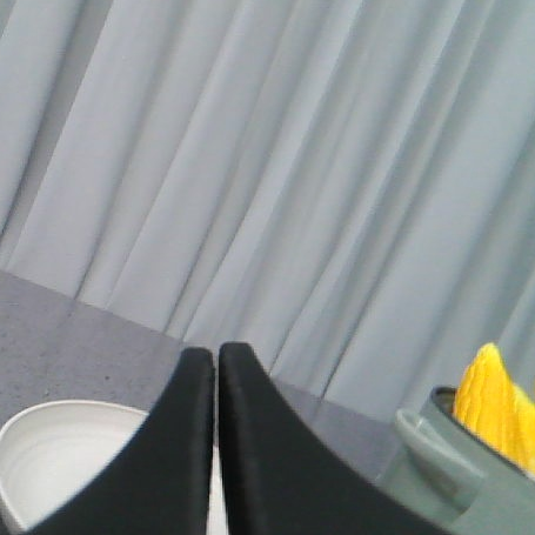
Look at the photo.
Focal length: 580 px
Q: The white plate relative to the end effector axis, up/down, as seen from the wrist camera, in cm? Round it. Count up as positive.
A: -20
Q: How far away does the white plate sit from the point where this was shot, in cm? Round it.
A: 39
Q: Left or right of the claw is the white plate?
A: left
